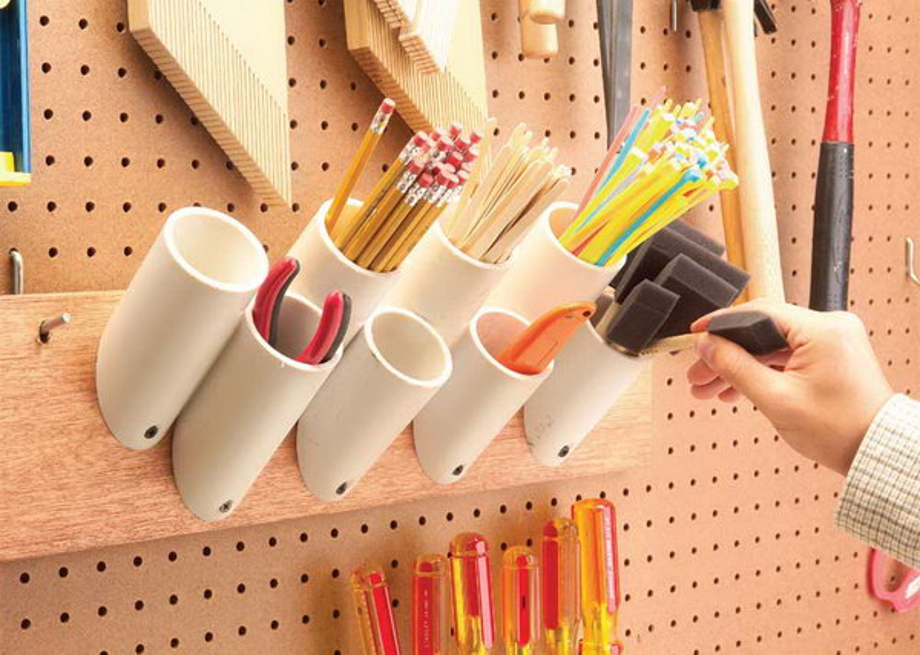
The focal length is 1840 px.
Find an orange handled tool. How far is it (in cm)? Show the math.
Location: (545, 338)
Endpoints: (506, 367), (592, 302)
Size in pixels = sqrt((592 - 506)^2 + (367 - 302)^2) = 108 px
True size ≈ 7.0 cm
Depth = focal length * true size / size in pixels = 1840 * 7.0 / 108 = 119.3 cm
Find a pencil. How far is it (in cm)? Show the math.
Location: (359, 160)
Endpoints: (327, 227), (390, 100)
Size in pixels = sqrt((390 - 327)^2 + (227 - 100)^2) = 142 px
True size ≈ 8.6 cm
Depth = focal length * true size / size in pixels = 1840 * 8.6 / 142 = 111.4 cm
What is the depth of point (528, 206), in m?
1.152
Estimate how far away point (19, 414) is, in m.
1.105
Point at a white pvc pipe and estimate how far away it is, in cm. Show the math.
Location: (174, 321)
Endpoints: (115, 437), (229, 217)
Size in pixels = sqrt((229 - 115)^2 + (437 - 217)^2) = 248 px
True size ≈ 14.8 cm
Depth = focal length * true size / size in pixels = 1840 * 14.8 / 248 = 109.8 cm
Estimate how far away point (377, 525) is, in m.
1.359
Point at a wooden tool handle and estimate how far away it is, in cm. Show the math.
Location: (721, 126)
Endpoints: (709, 9), (742, 301)
Size in pixels = sqrt((742 - 709)^2 + (301 - 9)^2) = 294 px
True size ≈ 23.6 cm
Depth = focal length * true size / size in pixels = 1840 * 23.6 / 294 = 147.7 cm
